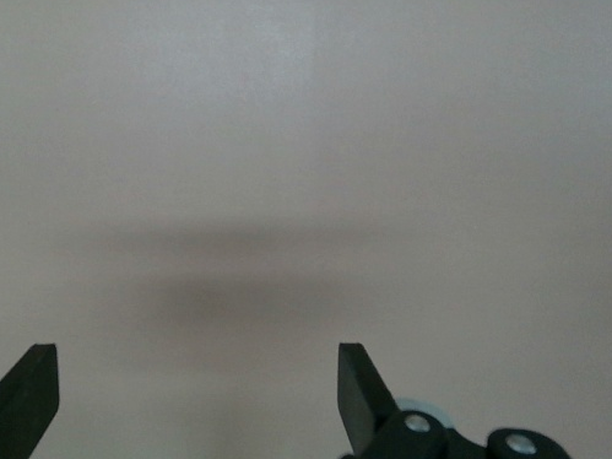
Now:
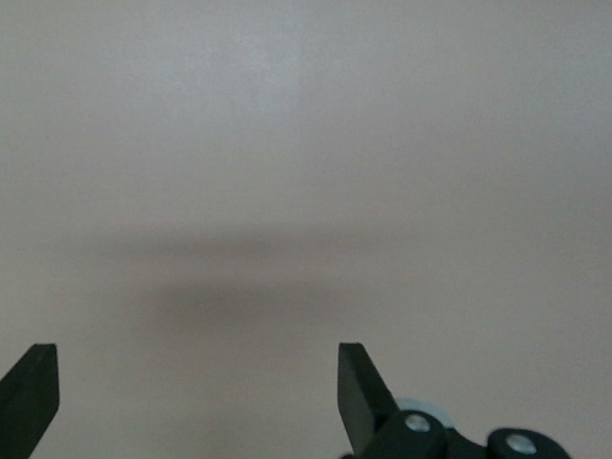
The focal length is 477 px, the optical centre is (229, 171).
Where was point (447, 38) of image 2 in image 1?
[464, 8]
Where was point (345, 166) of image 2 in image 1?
[358, 139]
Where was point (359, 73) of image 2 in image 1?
[375, 43]
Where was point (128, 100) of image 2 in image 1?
[138, 71]
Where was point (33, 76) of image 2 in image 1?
[42, 47]
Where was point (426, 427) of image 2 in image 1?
on the gripper
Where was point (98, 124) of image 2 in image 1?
[108, 96]
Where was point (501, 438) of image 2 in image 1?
on the gripper
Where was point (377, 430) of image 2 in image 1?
on the gripper
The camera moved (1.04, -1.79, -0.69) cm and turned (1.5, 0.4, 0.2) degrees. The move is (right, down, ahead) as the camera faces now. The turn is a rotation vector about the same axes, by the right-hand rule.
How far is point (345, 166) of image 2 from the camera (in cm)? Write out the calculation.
Match in image 1: (358, 139)
Lens distortion: small
Without the rotation = (358, 139) rotated by (-1.5, -0.4, -0.2) degrees = (354, 151)
Shift in y = 151 − 166 = -15 px
Pixels from centre = 151 − 171 = -20 px
Depth = (focal length × move down − pixels from centre × move ahead) ÷ shift = (477 × (-1.79) − (-20) × (-0.69)) ÷ (-15) = (-853.83 − 13.8) ÷ (-15) = -867.63 ÷ (-15) = 57.8 cm
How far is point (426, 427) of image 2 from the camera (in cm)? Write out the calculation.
Match in image 1: it moves with the camera, so can't triangulate
Estimated depth ≈ 10.1 cm
